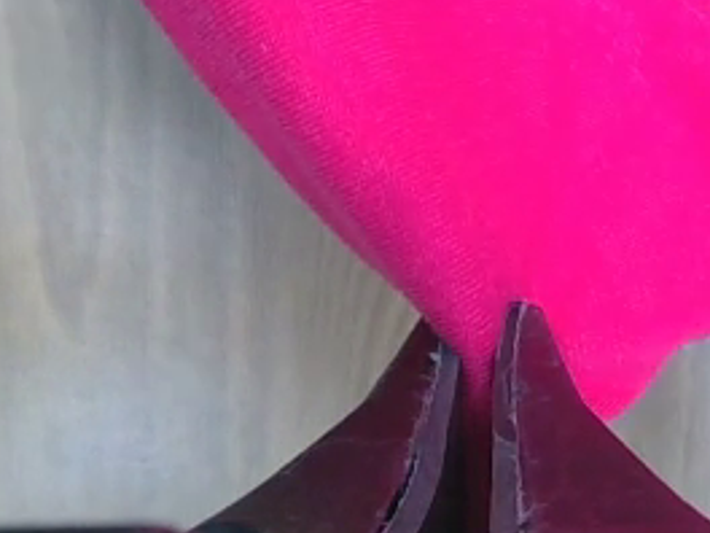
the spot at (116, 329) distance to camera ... 23.2 cm
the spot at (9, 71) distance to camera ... 22.4 cm
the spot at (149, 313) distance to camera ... 23.1 cm
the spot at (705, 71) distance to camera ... 20.7 cm
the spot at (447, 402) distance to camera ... 10.9 cm
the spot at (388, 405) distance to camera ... 10.8 cm
